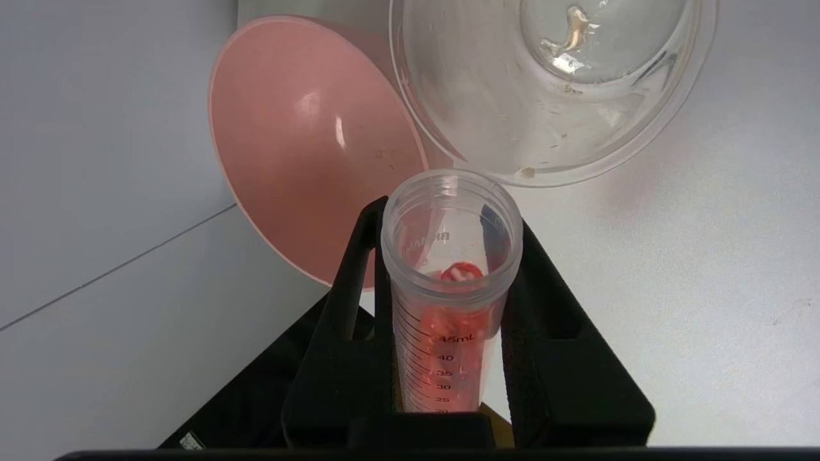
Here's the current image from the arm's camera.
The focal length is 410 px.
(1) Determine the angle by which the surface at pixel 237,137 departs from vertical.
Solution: about 19 degrees
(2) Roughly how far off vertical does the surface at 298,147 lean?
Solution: about 42 degrees
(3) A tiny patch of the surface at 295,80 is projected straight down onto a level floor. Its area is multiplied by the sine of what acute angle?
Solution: about 35 degrees
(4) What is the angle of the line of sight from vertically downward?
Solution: about 44 degrees
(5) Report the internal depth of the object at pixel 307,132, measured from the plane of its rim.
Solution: about 6cm
